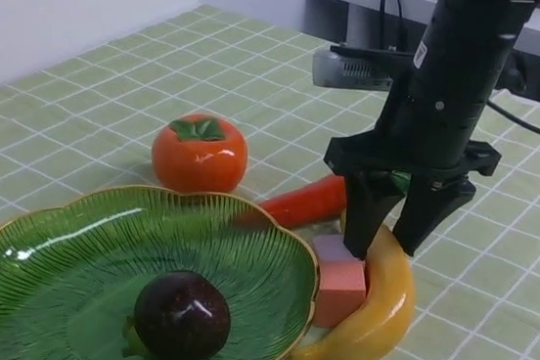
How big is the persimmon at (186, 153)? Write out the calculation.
Physical span ≈ 7.4 cm
Edge pixels: (152, 153), (247, 153)
Apparent span = 247 − 152 = 95 px
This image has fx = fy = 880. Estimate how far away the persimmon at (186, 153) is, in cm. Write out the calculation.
Distance from the camera = focal length × physical span / apparent span = 880 × 7.4 / 95 = 68.5 cm
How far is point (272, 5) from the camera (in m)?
1.12
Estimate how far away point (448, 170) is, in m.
0.57
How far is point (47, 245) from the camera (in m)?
0.62
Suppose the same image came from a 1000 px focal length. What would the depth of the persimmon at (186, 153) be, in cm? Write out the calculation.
Distance from the camera = focal length × physical span / apparent span = 1000 × 7.4 / 95 = 77.9 cm
